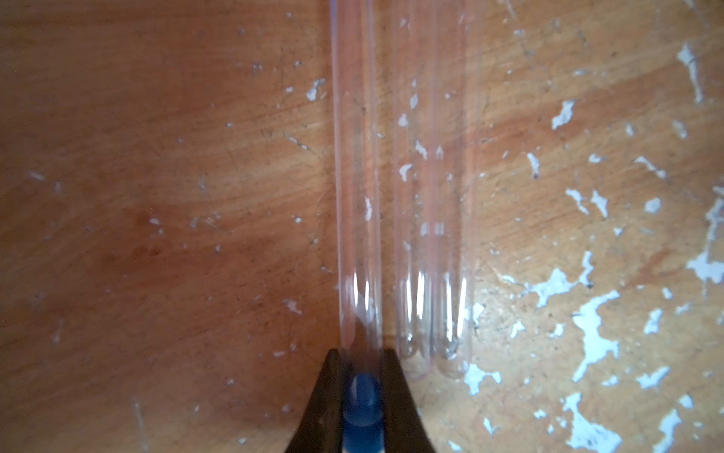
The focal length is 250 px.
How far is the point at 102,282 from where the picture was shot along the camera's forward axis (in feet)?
0.295

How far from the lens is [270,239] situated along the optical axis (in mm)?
92

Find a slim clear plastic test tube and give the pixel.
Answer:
(357, 196)

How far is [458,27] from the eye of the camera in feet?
0.295

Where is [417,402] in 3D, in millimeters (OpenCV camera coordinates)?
(20, 67, 99)

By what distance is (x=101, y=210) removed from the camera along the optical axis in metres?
0.088

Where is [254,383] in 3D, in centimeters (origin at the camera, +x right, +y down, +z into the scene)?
(-4.2, 5.8, 9.5)

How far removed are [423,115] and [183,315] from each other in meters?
0.110

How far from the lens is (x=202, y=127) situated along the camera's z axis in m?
0.088

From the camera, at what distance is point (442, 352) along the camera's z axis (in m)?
0.098

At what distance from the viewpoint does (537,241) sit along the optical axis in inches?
3.82

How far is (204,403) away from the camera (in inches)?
3.74

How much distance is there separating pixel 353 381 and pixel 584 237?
102mm

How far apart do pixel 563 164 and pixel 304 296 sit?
0.108 meters

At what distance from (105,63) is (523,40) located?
0.477 feet
